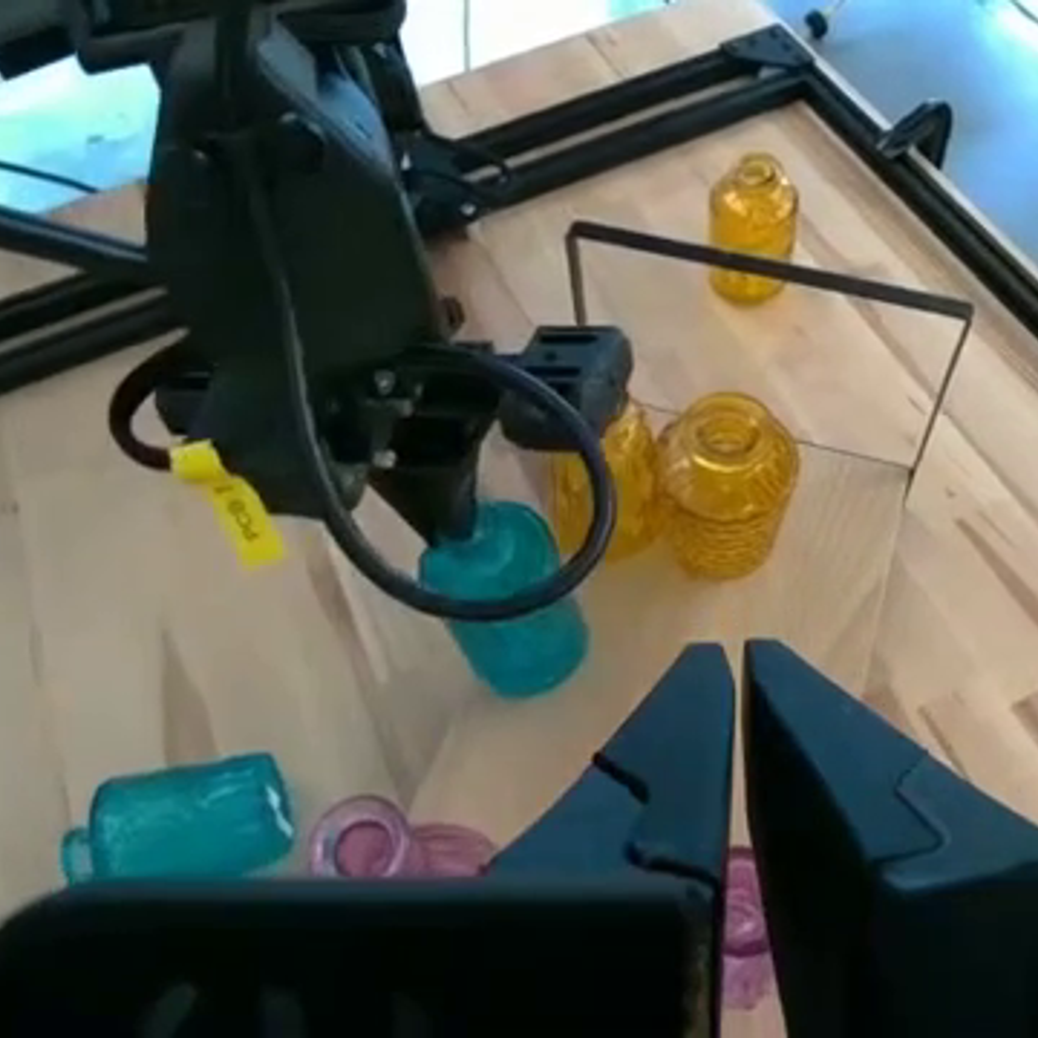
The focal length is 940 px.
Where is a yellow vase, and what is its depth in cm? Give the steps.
Position in the image: (728, 448)
Edge pixels: (661, 485), (794, 485)
Size in the image = 794 - 661 = 133 px
Real size ≈ 6.5 cm
Depth = focal length × real size / size in the image = 940 × 6.5 / 133 = 45.9 cm
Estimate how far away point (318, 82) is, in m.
0.228
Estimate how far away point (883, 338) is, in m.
0.661
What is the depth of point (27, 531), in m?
0.605
